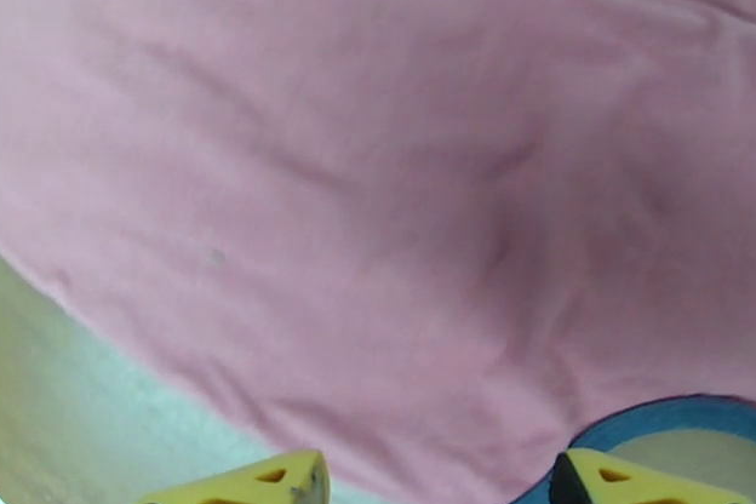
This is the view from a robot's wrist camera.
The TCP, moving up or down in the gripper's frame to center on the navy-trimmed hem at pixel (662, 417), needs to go 7.9cm down.
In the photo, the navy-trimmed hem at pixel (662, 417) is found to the right of the gripper.
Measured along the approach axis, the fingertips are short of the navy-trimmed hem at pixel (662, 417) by 6.9cm.
